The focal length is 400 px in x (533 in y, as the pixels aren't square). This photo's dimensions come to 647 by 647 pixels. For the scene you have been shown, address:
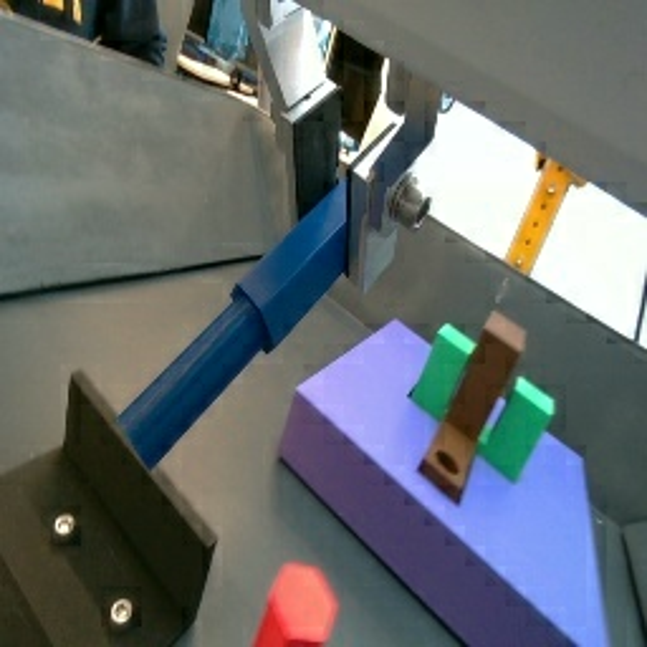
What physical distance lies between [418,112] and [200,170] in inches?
19.49

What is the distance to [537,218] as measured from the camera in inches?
21.05

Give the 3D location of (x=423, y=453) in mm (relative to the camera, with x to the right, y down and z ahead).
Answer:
(84, 77, 309)

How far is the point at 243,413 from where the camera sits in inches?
13.78

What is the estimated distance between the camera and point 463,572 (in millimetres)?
256

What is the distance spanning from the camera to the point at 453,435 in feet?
1.058

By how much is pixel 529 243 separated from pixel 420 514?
0.399 m

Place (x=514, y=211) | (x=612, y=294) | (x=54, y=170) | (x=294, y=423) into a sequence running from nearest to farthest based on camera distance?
1. (x=294, y=423)
2. (x=54, y=170)
3. (x=612, y=294)
4. (x=514, y=211)

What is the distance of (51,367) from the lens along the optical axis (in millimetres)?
300

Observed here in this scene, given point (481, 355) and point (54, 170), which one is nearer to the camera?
point (481, 355)

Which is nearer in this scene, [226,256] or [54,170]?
[54,170]

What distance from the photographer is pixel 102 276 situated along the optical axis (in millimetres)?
398

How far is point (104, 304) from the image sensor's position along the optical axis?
381mm

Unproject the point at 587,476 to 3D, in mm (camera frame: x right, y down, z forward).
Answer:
(327, 139, 472)

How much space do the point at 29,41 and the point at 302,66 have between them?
42.2 cm

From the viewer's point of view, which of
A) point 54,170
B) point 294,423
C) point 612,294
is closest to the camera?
point 294,423

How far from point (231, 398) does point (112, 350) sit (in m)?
0.107

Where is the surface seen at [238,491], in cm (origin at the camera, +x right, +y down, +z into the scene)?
(-5.7, 9.2, 28.7)

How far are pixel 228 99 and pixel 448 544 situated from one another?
57.5cm

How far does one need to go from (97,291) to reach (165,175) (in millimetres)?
157

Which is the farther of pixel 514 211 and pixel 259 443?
pixel 514 211

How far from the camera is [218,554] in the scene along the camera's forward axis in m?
0.246

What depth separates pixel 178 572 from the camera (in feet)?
0.667
